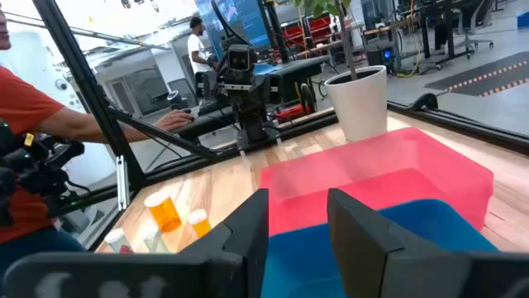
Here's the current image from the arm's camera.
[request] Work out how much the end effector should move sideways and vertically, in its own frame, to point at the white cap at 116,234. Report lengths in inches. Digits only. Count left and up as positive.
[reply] (10.1, -8.5)
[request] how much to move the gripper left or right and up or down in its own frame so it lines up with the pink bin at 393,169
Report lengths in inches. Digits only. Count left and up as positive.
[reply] (-8.1, -5.2)
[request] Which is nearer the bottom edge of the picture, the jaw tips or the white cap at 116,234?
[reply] the white cap at 116,234
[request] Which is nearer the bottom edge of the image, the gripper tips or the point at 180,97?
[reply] the gripper tips
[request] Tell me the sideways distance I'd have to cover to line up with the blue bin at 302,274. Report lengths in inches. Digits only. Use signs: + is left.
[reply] -1.0
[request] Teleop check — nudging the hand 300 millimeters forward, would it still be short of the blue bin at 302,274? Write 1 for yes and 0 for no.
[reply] 0
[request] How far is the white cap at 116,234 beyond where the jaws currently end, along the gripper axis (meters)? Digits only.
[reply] 0.259
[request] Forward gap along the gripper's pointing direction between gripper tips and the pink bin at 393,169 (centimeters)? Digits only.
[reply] 33.1
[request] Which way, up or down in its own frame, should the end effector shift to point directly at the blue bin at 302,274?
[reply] down
